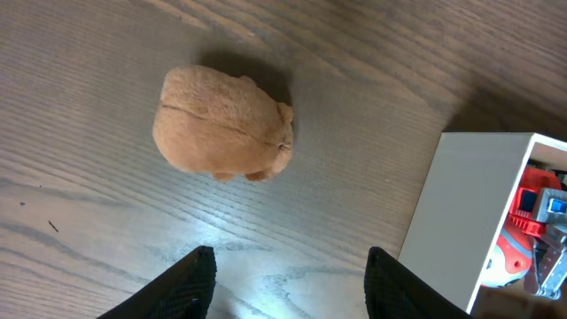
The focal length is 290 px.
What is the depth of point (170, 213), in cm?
27.9
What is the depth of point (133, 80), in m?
0.265
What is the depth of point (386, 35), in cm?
27.4
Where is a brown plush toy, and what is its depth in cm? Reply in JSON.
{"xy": [223, 134], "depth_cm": 18.7}
